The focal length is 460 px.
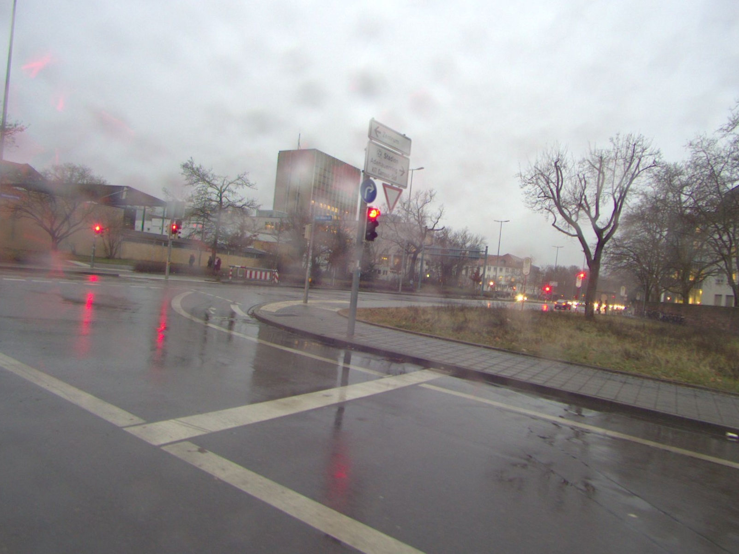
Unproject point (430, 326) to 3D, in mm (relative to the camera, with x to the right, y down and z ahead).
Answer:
(1932, 1478, 14138)

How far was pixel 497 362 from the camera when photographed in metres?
9.65

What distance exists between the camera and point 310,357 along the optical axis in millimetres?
8775

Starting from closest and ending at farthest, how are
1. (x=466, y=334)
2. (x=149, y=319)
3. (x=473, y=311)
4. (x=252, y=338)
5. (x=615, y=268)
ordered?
(x=252, y=338) < (x=149, y=319) < (x=466, y=334) < (x=473, y=311) < (x=615, y=268)

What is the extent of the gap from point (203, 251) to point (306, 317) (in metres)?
55.8

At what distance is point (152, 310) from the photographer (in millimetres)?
12831

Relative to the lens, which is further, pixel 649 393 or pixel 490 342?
pixel 490 342

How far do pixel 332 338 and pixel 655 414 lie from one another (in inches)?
267

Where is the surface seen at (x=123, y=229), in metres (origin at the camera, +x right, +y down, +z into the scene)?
(-23.71, -4.45, 45.81)

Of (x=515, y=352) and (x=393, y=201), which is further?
(x=393, y=201)

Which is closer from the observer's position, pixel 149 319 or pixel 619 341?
pixel 149 319

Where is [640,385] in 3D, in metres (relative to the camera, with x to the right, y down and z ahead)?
(5.39, 2.07, 8.71)

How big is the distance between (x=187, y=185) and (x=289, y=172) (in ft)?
153

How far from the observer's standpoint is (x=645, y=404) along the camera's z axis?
7.24 m

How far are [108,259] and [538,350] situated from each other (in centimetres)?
4963

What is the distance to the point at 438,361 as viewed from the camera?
30.5 feet

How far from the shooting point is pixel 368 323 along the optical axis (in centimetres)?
1403

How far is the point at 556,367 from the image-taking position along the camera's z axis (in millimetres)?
9719

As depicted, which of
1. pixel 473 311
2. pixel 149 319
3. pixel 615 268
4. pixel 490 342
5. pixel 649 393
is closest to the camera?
pixel 649 393

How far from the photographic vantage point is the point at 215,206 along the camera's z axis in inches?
2028

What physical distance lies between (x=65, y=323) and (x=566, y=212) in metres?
23.8

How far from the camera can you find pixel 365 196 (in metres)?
11.5

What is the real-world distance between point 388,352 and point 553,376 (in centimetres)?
342
